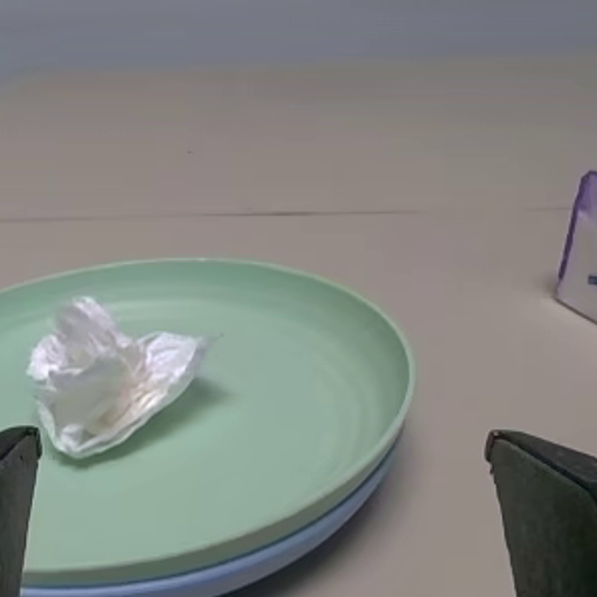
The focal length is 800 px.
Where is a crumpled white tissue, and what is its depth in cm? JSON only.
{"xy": [109, 378], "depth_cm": 25.2}
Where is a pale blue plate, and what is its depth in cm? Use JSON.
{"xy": [184, 587], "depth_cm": 19.3}
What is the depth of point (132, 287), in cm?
34.4
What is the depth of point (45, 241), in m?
0.477
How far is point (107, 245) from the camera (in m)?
0.464
